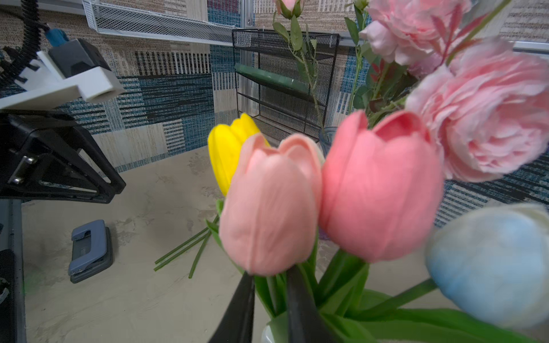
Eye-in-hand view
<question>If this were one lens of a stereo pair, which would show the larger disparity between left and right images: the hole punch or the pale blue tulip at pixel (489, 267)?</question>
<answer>the pale blue tulip</answer>
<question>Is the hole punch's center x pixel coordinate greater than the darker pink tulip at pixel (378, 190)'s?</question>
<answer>no</answer>
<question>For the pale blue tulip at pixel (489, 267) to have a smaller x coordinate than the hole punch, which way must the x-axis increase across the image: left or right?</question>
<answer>left</answer>
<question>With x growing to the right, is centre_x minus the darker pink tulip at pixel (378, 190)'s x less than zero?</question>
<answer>yes</answer>
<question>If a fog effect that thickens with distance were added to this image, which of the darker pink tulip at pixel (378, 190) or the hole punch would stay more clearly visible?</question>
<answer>the darker pink tulip</answer>
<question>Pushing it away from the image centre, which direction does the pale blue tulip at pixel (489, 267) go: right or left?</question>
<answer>right</answer>
